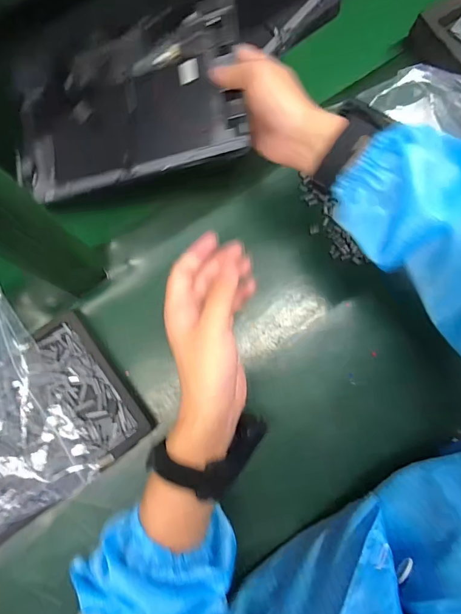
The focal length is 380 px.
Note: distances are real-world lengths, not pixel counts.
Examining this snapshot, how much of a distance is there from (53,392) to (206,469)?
200 mm

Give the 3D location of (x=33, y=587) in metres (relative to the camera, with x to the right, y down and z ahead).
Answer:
(-0.204, 0.291, 0.391)

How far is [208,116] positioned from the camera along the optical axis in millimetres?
365

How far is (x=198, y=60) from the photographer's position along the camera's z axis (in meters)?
0.37

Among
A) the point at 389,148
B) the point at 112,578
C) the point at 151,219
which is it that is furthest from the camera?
the point at 151,219

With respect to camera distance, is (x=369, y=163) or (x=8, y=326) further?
(x=8, y=326)

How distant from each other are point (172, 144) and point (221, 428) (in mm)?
272

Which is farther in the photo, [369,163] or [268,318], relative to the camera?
[268,318]

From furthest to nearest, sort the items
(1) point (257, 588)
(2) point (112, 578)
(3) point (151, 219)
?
1. (3) point (151, 219)
2. (1) point (257, 588)
3. (2) point (112, 578)

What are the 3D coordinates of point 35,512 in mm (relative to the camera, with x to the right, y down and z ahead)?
(-188, 199, 365)

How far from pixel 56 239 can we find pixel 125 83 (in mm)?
189

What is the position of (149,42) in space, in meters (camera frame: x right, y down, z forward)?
(-0.080, -0.264, 0.381)

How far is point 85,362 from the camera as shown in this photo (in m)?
0.39

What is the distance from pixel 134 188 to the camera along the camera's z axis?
51.1 cm

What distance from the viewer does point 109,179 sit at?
15.36 inches

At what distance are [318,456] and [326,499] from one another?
0.140ft

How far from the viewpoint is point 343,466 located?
395 millimetres

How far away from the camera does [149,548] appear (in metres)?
0.27

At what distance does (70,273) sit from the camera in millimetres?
350

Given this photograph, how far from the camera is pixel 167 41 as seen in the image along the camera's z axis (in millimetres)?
376

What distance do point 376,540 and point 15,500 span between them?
324 millimetres

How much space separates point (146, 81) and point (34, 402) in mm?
340

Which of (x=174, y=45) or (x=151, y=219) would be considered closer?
(x=174, y=45)
